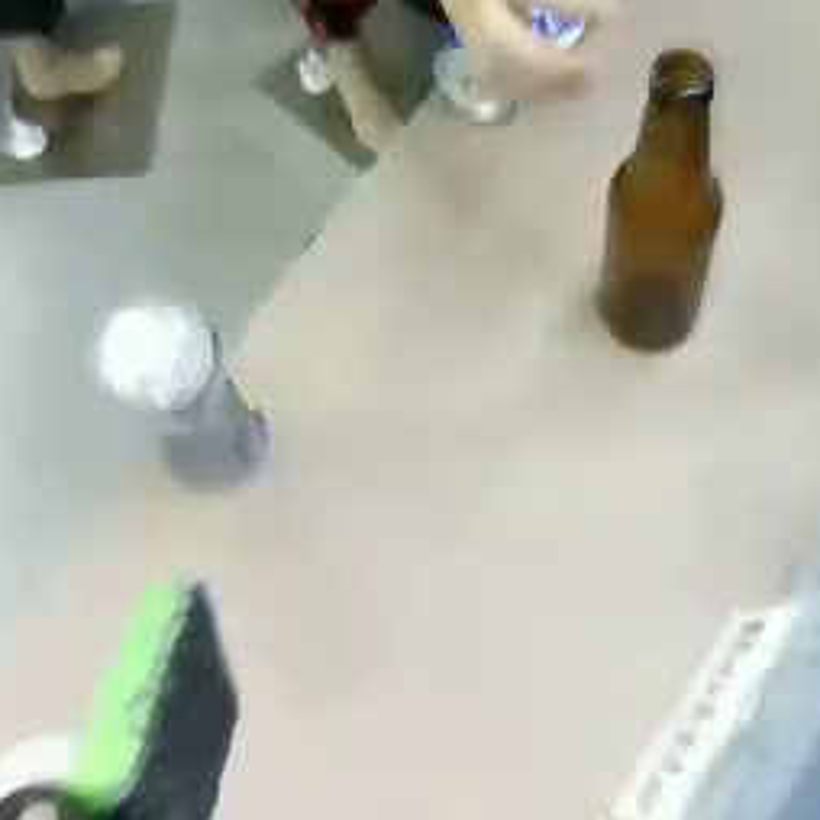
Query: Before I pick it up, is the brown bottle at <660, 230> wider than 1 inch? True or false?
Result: true
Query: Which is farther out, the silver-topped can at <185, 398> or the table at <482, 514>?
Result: table
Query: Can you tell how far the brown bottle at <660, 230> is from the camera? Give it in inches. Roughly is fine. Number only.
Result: 20
